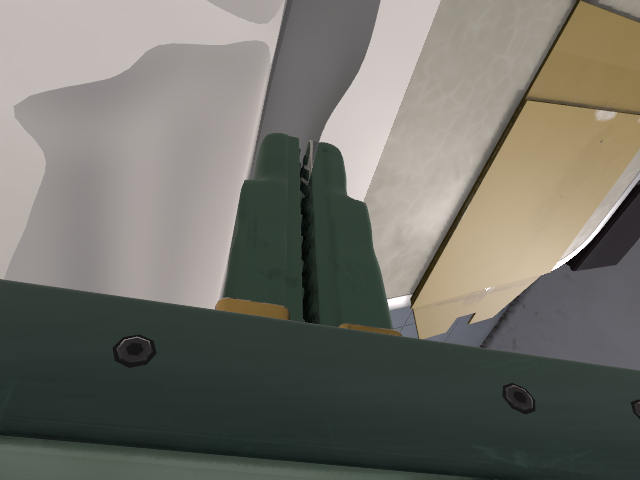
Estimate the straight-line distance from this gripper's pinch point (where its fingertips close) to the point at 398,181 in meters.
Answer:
0.114

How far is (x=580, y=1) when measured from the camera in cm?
23.5

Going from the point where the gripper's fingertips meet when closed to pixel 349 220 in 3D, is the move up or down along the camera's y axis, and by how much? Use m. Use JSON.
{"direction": "down", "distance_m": 0.018}

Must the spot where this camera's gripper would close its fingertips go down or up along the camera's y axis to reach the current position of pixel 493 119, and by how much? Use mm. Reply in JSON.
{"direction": "up", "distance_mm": 42}

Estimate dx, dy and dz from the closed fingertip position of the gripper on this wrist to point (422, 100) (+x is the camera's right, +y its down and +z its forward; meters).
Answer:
(0.054, -0.042, 0.075)

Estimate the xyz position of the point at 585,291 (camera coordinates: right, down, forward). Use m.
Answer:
(1.190, 0.231, 2.212)

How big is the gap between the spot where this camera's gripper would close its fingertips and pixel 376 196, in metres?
0.109

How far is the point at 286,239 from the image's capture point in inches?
4.06

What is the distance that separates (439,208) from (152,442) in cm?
25.9

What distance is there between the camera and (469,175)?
0.285 metres

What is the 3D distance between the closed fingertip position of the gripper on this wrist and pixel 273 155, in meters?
0.021

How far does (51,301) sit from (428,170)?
0.225 metres

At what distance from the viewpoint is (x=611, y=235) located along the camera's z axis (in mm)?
1258

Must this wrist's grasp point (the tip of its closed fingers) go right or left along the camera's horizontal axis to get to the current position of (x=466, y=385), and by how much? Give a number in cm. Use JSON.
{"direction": "right", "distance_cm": 2.7}

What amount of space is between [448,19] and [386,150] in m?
0.061

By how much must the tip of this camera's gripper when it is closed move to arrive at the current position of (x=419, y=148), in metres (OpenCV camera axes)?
(0.057, -0.023, 0.096)

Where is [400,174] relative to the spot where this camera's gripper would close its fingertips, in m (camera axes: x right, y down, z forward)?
(0.048, -0.011, 0.101)

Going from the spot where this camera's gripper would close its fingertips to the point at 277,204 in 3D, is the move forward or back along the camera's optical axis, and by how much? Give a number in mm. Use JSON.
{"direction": "back", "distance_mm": 39}

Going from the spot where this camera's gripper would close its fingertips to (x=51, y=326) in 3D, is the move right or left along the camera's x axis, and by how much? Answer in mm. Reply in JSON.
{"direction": "left", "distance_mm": 24}

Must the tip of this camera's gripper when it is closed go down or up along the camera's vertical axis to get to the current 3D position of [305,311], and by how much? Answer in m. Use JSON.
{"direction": "down", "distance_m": 0.037}
